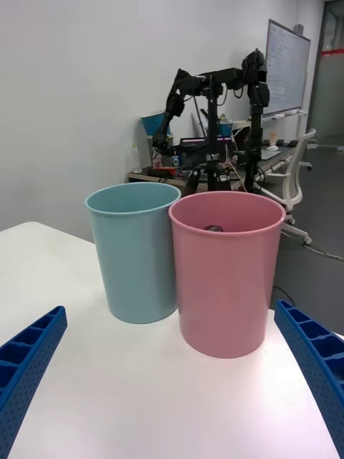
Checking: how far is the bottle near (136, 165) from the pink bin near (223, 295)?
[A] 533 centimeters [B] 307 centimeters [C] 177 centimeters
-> [C]
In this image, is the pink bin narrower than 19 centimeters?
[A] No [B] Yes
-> [B]
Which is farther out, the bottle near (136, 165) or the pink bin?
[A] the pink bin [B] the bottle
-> [B]
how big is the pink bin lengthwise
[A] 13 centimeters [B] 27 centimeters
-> [B]
